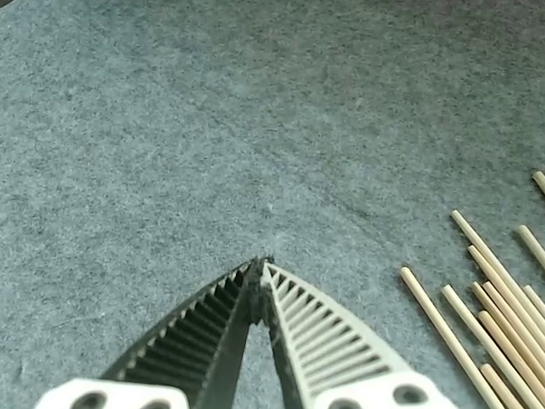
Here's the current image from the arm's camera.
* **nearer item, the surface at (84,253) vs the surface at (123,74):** surface at (84,253)
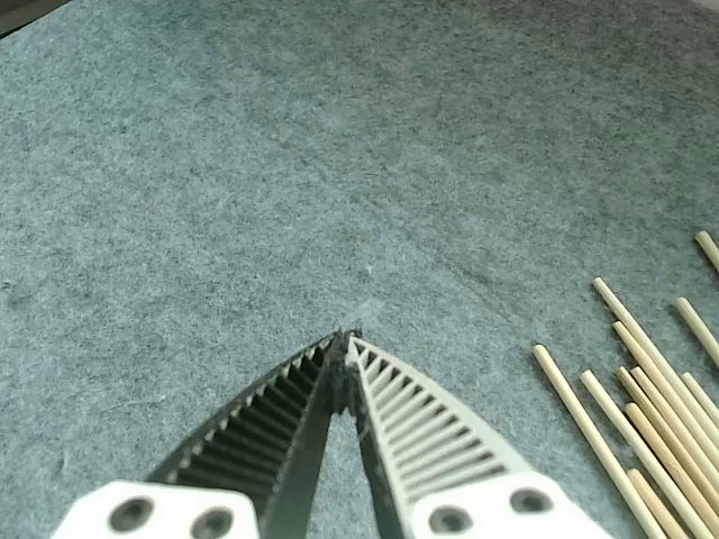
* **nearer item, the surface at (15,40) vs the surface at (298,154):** surface at (298,154)
